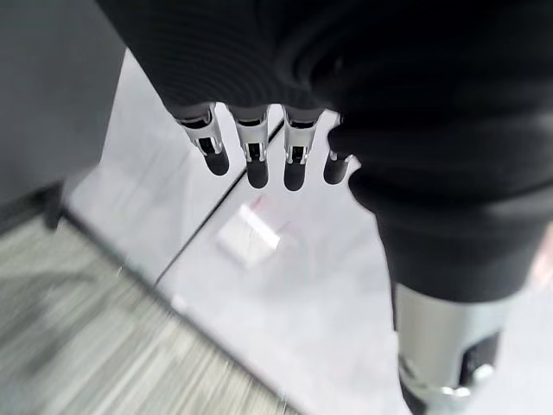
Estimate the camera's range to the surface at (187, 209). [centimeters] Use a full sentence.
From the viewpoint of this photo, the surface at (187, 209) is 54.6 centimetres away.

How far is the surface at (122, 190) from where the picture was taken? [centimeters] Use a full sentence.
The range from the camera to the surface at (122, 190) is 59.8 centimetres.

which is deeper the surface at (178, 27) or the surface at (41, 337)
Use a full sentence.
Of the surface at (178, 27) and the surface at (41, 337), the more distant from the viewpoint is the surface at (41, 337).

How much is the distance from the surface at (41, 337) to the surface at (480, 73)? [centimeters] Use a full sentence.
The distance from the surface at (41, 337) to the surface at (480, 73) is 69.9 centimetres.

